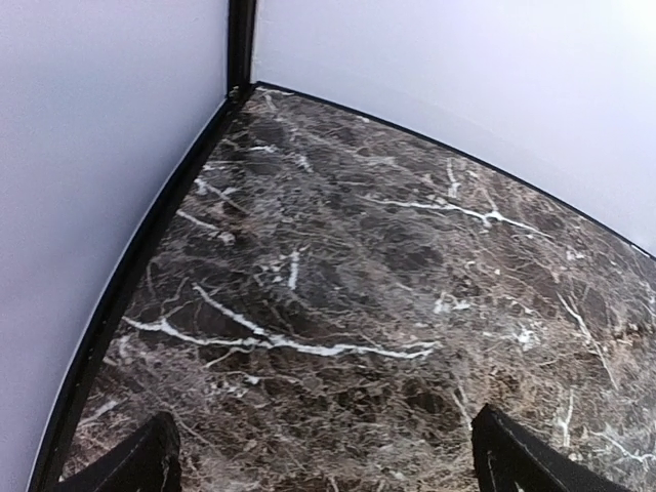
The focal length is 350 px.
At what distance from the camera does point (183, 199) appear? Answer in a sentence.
The distance from the camera to point (183, 199) is 34.5 centimeters.
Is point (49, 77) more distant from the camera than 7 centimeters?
yep
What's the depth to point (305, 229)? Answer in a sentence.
From the lens, point (305, 229) is about 35.2 centimeters away.
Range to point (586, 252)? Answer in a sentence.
Along the camera's viewing axis, point (586, 252) is 42.6 centimeters out.
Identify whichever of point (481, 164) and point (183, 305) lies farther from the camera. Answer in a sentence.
Out of point (481, 164) and point (183, 305), the one further from the camera is point (481, 164).
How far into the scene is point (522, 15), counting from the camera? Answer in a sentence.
The estimated depth of point (522, 15) from the camera is 29.7 centimeters.
